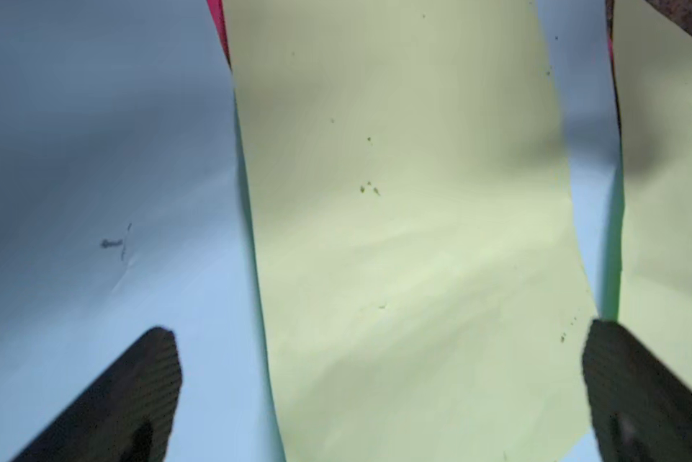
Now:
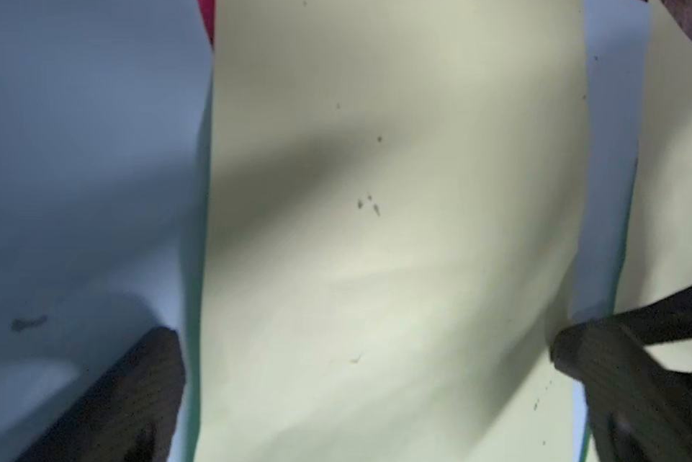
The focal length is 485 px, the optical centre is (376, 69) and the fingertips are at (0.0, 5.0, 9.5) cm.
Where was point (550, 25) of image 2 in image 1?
[504, 22]
